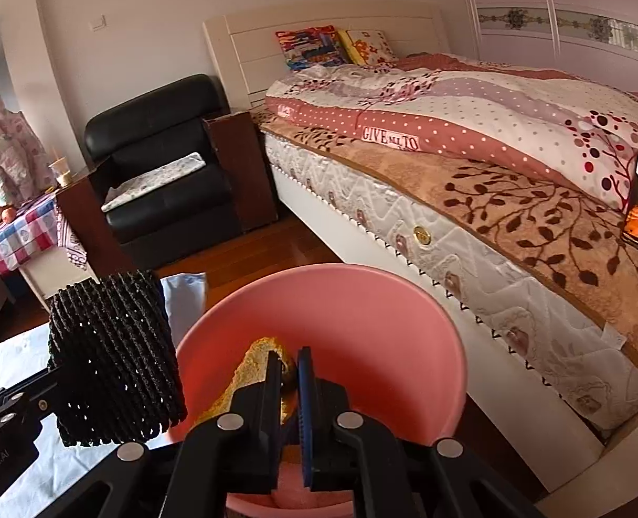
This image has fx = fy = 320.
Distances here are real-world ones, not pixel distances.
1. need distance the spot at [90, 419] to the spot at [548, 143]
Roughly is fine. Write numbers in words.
twenty-two inches
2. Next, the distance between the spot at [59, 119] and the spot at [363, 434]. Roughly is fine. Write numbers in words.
eighty-three inches
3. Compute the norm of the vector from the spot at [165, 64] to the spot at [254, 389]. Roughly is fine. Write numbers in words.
eighty-one inches
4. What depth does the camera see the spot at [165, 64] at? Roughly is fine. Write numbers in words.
sixty inches
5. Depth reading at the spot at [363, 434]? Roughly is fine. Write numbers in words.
three inches
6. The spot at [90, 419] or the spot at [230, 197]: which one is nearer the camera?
the spot at [90, 419]
